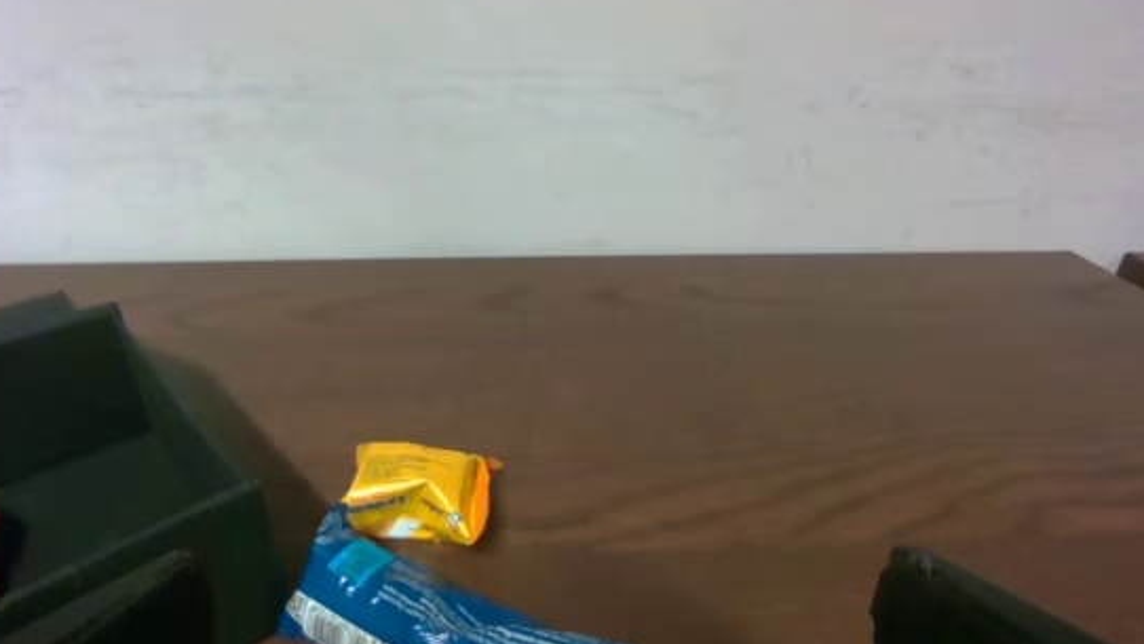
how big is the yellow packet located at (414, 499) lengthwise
I'd say 6.2 centimeters.

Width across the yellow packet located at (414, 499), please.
Around 4.1 centimeters across.

